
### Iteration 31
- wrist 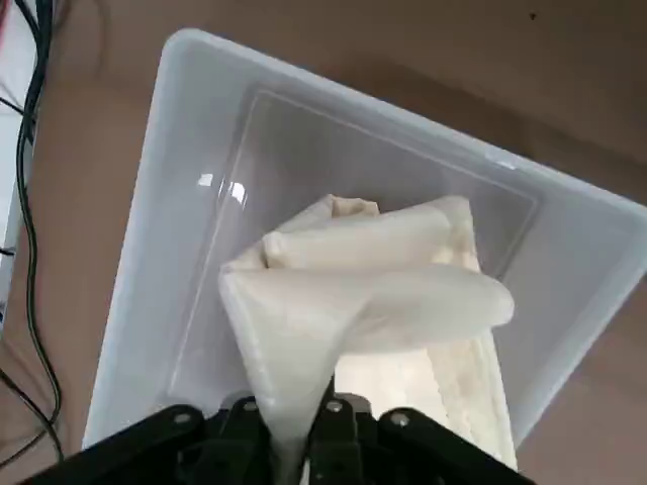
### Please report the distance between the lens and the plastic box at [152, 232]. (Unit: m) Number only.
0.226

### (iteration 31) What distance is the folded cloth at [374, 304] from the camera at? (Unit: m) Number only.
0.142


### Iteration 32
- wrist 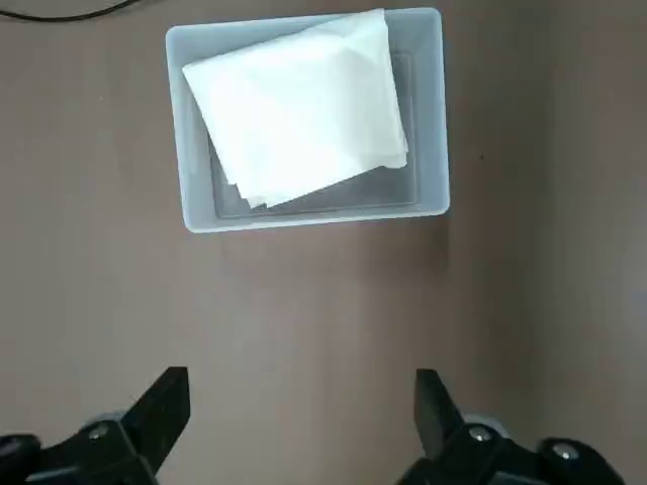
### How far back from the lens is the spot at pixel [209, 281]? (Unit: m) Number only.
0.584

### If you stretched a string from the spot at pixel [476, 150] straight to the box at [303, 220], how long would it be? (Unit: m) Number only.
0.277

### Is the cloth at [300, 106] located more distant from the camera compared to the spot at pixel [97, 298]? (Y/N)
N.

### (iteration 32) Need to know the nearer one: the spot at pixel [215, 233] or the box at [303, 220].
box at [303, 220]

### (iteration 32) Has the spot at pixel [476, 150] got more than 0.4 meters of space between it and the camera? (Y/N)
Y.

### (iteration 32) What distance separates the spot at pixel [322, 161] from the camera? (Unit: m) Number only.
0.494

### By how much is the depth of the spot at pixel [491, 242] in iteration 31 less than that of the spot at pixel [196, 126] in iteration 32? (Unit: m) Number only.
0.242

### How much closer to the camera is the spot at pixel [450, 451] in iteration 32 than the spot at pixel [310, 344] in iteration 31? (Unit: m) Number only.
0.027

